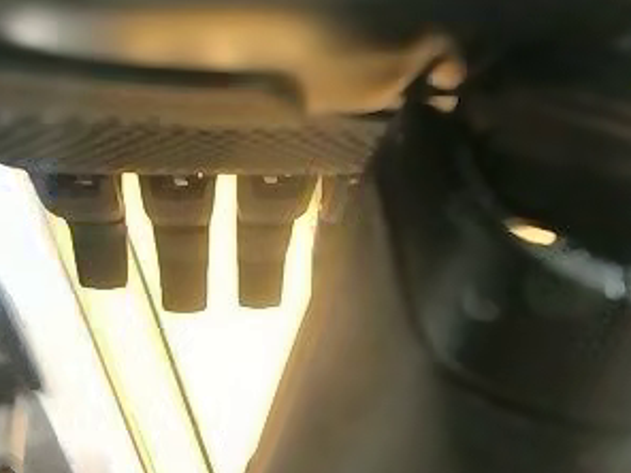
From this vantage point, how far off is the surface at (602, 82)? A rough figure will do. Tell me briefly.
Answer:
6 centimeters.
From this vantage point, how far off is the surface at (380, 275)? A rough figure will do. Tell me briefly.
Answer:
6 centimeters.
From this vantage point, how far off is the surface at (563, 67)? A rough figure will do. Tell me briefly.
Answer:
6 centimeters.
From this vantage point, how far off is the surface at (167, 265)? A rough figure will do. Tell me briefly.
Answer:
14 centimeters.
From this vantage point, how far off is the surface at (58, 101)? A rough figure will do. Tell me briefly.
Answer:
7 centimeters.
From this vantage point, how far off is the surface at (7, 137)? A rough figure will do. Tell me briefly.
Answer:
7 centimeters.
